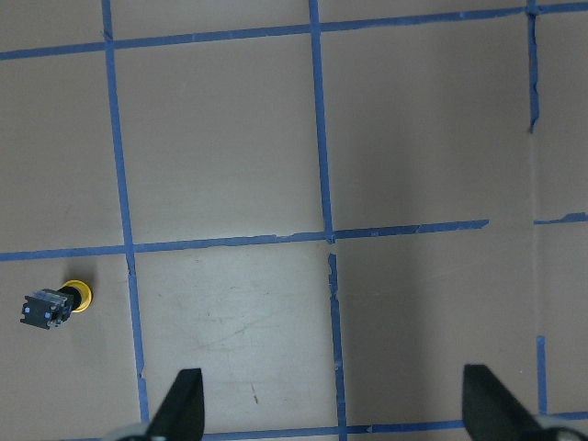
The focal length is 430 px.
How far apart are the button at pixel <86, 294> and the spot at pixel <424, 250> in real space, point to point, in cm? about 40.6 centimetres
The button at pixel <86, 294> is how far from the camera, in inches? about 20.1 inches
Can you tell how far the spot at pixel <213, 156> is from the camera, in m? about 0.502 metres
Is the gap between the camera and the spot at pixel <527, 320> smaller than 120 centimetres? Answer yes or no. yes
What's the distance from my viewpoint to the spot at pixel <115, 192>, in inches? about 20.0 inches
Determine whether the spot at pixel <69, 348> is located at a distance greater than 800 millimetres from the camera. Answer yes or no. no
